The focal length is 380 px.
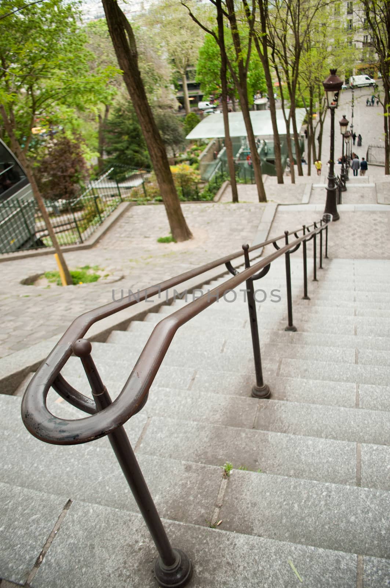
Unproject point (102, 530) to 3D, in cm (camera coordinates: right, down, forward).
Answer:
(-37, 94, 152)

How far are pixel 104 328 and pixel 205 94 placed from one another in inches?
1608

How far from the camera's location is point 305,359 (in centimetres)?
321

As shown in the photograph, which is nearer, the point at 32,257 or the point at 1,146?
the point at 32,257

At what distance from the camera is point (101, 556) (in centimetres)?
143

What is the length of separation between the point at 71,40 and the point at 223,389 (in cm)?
934

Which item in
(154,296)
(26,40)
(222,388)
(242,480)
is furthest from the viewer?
(26,40)

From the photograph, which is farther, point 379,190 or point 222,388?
point 379,190

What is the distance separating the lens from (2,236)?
11.9 m

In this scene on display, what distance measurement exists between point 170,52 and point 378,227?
27903mm

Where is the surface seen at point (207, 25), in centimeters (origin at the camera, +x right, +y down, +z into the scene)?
(88, -1890, 2691)

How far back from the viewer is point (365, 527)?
1465 millimetres

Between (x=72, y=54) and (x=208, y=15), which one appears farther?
(x=208, y=15)

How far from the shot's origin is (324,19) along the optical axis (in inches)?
735

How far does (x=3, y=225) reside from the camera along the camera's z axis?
11922mm

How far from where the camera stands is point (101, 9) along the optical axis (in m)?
18.9

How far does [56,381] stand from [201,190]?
17.3m

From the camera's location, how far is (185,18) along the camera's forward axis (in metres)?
27.4

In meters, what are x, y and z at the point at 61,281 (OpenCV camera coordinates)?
(-2.94, -0.28, 8.42)

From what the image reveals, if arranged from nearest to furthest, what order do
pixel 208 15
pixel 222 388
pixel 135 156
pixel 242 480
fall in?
1. pixel 242 480
2. pixel 222 388
3. pixel 208 15
4. pixel 135 156

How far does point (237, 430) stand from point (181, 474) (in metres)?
0.45

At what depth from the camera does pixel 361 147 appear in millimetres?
31656

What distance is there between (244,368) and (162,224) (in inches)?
451
